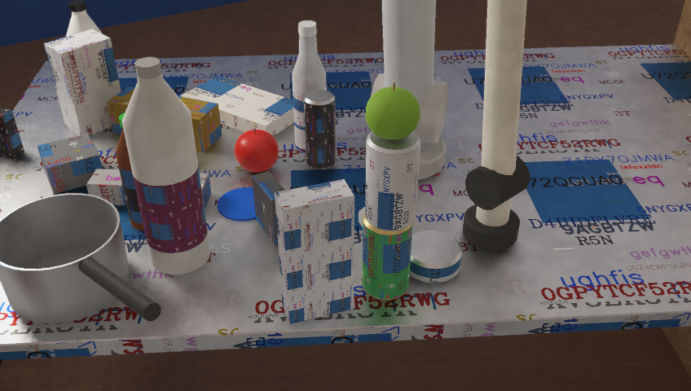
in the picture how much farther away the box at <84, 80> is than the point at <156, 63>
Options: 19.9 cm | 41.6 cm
41.6 cm
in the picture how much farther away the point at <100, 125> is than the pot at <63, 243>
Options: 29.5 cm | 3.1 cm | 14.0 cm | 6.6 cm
29.5 cm
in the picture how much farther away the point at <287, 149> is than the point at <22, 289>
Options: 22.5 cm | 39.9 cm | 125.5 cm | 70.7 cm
39.9 cm
